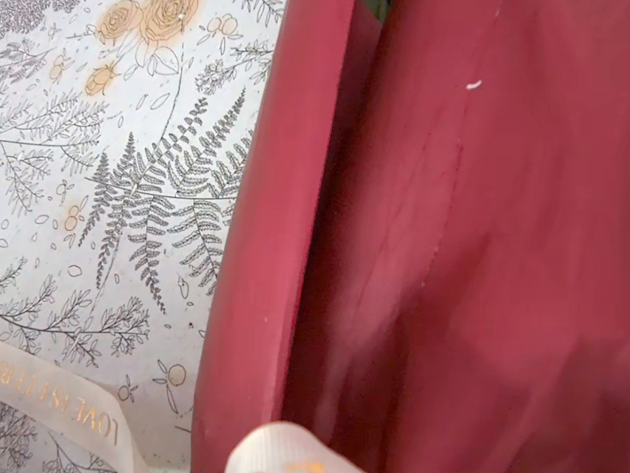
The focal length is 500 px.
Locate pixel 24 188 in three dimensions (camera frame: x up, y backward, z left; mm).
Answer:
(27, -268, 172)

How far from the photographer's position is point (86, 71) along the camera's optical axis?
0.923ft

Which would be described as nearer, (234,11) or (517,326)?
(517,326)

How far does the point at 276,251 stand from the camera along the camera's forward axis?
13.0 cm

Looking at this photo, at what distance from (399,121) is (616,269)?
0.198ft

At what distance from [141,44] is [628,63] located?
0.23 meters

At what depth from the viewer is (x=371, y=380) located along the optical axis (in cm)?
13.1

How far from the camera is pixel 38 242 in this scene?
24.9 cm

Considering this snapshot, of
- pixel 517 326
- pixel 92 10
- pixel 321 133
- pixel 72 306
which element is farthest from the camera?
pixel 92 10

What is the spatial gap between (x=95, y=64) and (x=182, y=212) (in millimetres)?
125

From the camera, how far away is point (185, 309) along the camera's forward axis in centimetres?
20.3

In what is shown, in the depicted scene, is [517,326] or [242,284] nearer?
[517,326]

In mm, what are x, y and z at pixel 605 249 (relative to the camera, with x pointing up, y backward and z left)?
(-2, -109, -55)

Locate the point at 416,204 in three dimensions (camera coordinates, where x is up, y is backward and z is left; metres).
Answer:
(0.008, -0.134, -0.024)

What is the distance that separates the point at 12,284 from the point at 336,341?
202 millimetres

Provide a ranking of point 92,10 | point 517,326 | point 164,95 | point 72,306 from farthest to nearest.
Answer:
point 92,10 → point 164,95 → point 72,306 → point 517,326

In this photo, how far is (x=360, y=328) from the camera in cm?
13.5

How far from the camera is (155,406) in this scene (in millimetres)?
193

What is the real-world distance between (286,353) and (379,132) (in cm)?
6.4

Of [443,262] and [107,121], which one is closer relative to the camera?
[443,262]

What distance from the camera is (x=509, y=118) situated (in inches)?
4.74

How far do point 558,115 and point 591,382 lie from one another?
0.05m

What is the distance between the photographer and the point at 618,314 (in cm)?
10.8
